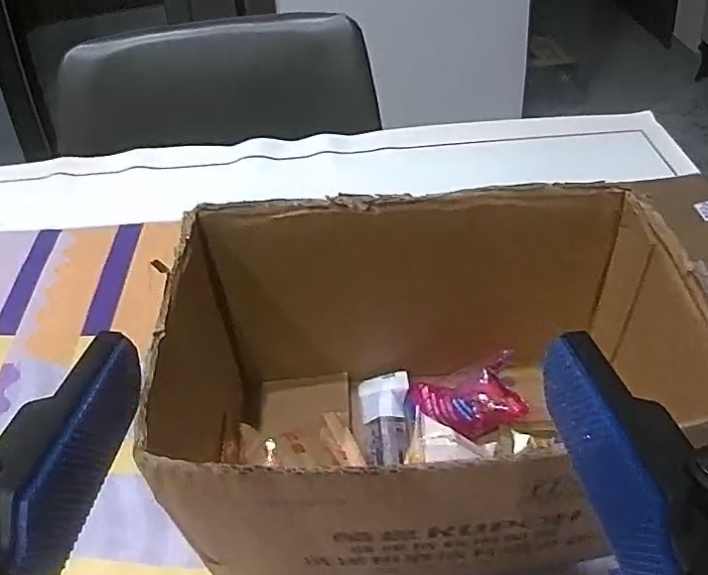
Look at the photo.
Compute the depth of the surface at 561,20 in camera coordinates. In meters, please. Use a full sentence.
From the lens, the surface at 561,20 is about 2.68 meters away.
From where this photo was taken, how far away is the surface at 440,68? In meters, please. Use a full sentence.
The z-distance from the camera to the surface at 440,68 is 1.38 meters.
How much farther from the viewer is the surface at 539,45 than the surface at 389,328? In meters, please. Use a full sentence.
The offset in depth of the surface at 539,45 relative to the surface at 389,328 is 1.56 meters.
